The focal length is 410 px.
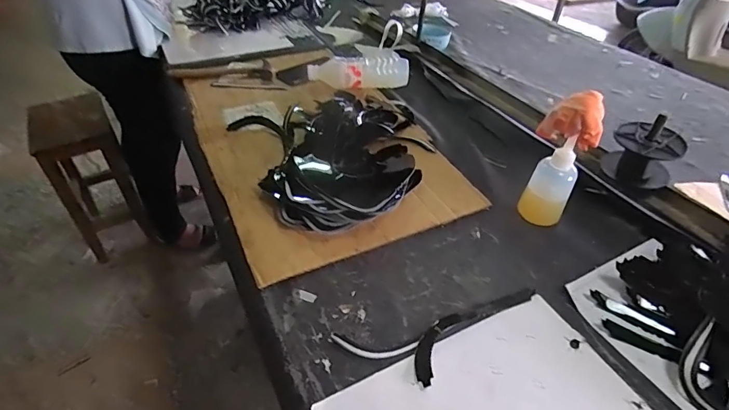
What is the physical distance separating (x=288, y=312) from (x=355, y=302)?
86 millimetres

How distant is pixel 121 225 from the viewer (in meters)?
1.706

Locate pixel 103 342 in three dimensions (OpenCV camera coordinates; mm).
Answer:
(-871, 459, 1378)

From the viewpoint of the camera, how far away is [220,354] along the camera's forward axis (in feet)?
4.218

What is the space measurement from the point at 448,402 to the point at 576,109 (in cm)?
39.5

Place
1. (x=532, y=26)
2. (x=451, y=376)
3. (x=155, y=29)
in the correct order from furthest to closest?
(x=532, y=26) > (x=155, y=29) > (x=451, y=376)

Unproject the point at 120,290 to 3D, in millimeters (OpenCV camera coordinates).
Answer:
(-905, 317, 1532)

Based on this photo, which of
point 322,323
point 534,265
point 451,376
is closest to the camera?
point 451,376

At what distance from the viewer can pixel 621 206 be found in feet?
2.254

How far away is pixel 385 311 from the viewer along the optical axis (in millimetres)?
522

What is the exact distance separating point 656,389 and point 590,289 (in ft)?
0.436

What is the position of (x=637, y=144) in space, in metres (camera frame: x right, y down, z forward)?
(0.405, -0.090, 0.613)

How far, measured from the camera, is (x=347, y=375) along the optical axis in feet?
1.501

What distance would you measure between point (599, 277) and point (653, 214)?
0.173 metres

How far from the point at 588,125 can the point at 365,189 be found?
0.320 meters

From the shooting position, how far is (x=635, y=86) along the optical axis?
1.105 meters

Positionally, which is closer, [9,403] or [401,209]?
[401,209]

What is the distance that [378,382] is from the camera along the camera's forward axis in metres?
0.451

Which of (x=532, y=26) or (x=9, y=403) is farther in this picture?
(x=532, y=26)

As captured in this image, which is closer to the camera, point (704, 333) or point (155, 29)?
point (704, 333)

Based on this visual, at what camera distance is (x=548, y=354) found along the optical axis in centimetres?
48.0

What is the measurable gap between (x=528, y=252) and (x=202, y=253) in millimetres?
1383

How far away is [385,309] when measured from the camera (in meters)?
0.525
